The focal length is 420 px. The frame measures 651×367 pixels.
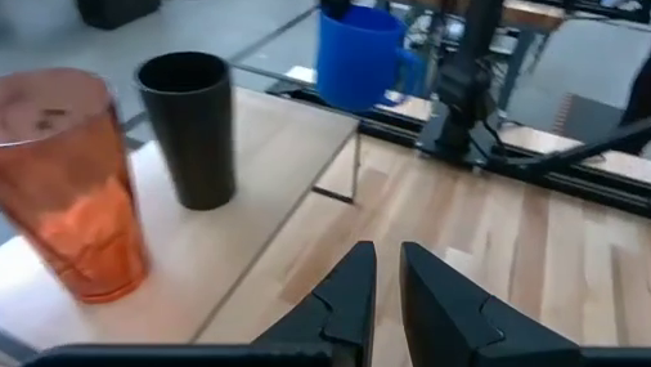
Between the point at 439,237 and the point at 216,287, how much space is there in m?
0.37

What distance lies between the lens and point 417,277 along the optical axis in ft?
0.27

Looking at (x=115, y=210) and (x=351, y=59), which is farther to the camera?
(x=351, y=59)

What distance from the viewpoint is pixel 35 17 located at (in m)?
3.56

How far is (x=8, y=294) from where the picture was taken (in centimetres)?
33.3

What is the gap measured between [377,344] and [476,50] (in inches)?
17.90

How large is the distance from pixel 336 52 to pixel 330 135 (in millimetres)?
136

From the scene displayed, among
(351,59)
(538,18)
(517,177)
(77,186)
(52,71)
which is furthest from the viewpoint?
(538,18)

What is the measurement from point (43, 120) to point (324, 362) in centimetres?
31.9

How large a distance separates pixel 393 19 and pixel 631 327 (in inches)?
18.87

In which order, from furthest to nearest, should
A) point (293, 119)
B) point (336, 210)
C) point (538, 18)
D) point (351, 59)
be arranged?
point (538, 18)
point (336, 210)
point (293, 119)
point (351, 59)

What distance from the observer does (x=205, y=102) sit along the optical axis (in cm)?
33.3

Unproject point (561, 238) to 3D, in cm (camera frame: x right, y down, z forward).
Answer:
(36.3, 8.5, 61.2)

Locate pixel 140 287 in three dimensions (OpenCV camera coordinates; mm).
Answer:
(-148, 84, 343)

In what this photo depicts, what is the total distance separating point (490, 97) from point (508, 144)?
15.1 centimetres

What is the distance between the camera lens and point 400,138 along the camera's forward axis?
783mm

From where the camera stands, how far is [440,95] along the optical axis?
0.70m

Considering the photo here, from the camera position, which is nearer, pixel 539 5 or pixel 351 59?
pixel 351 59

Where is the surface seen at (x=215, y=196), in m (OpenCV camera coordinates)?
(-0.105, 0.012, 0.408)

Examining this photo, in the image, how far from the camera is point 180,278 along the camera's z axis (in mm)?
351

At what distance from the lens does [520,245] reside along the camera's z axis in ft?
1.97

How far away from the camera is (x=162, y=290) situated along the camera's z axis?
13.46 inches
